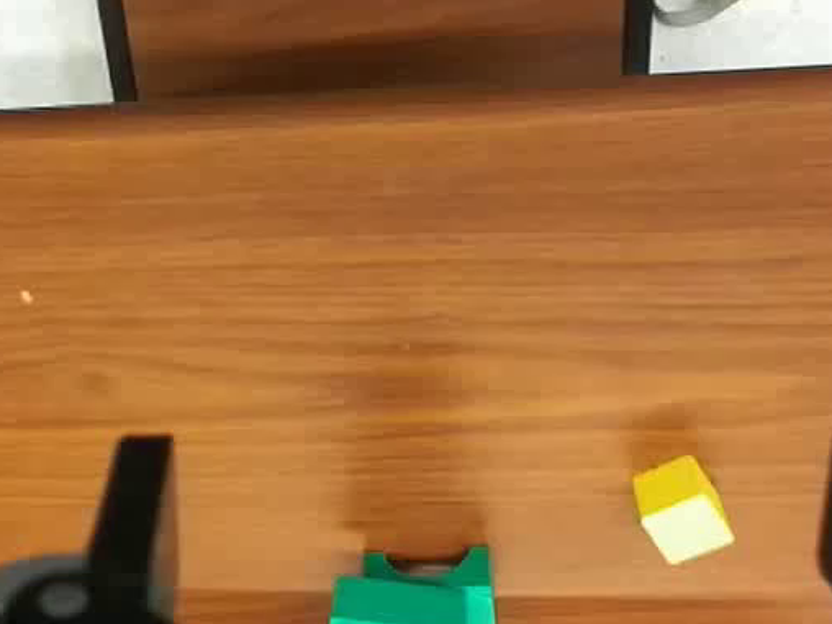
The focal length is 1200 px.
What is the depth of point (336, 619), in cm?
52.9
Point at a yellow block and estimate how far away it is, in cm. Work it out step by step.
Location: (687, 528)
Endpoints: (663, 464), (697, 556)
Size in pixels = √((697 − 663)² + (556 − 464)²) = 98 px
Real size ≈ 4.2 cm
Depth = focal length × real size ÷ size in pixels = 1200 × 4.2 ÷ 98 = 51.4 cm
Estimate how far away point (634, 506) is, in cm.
54.9
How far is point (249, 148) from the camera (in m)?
0.479
